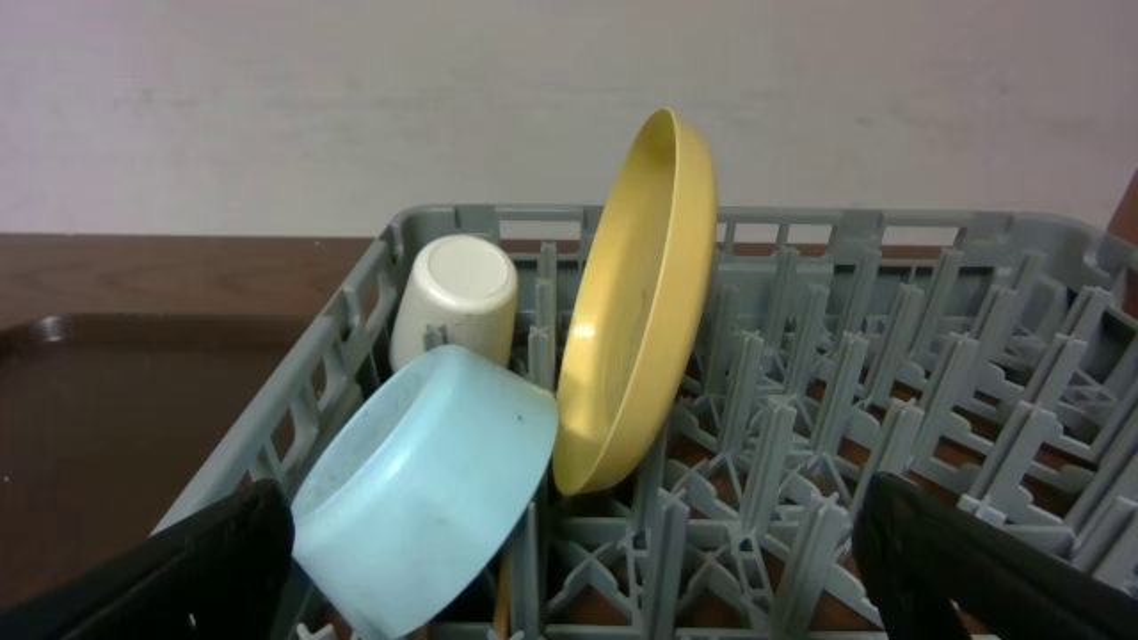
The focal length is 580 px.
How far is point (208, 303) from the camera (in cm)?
49.6
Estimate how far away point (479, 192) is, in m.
0.60
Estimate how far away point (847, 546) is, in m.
0.27
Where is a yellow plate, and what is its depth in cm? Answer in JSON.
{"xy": [623, 416], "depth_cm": 20.4}
